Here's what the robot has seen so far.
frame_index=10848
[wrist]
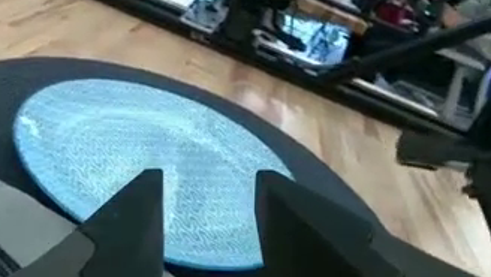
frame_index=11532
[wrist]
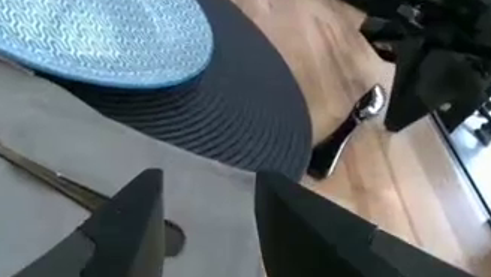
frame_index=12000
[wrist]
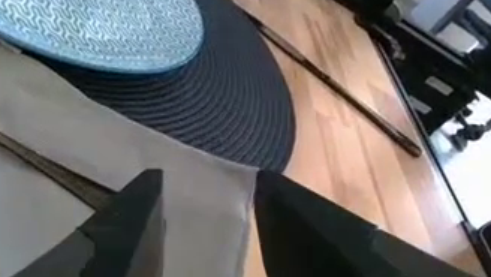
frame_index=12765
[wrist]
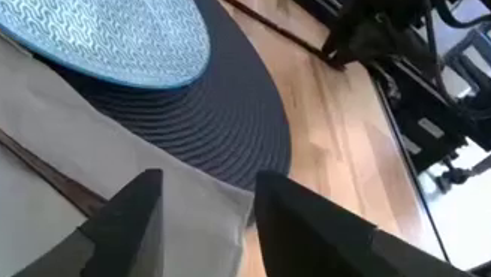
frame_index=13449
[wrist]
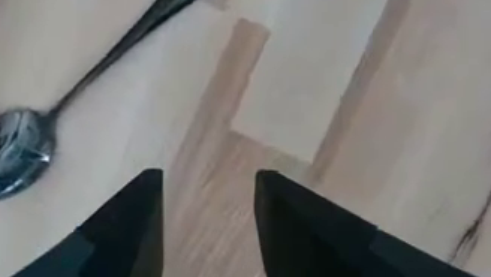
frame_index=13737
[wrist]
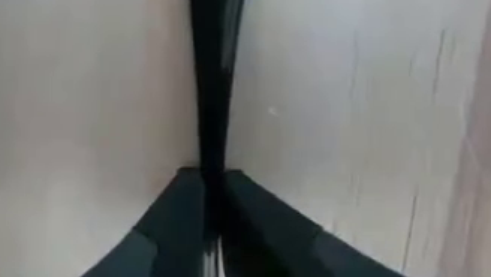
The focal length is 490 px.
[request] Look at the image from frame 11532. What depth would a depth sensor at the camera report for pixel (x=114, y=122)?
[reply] Estimated at 24 cm.
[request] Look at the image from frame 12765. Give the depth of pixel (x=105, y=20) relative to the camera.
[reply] I'd say 29 cm.
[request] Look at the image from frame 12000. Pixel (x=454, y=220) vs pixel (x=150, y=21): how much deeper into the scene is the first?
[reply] I'd say 10 cm.
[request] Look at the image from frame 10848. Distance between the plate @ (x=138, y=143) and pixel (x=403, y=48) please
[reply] It comes to 43 cm.
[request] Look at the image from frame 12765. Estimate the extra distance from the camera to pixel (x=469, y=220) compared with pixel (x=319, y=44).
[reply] Close to 198 cm.
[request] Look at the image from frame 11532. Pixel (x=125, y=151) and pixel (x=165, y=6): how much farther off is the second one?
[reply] 12 cm behind.
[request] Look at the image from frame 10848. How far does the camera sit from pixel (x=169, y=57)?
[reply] 58 cm, roughly.
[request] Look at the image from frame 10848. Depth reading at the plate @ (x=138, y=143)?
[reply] It's 36 cm away.
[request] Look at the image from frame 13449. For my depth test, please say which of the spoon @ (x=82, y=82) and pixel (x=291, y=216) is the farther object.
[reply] That's the spoon @ (x=82, y=82).
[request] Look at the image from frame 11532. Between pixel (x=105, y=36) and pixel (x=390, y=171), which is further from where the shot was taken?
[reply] I'd go with pixel (x=390, y=171).
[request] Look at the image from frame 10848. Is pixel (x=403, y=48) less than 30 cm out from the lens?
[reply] no
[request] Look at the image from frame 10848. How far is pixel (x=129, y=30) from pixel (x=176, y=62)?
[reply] Just about 9 cm.
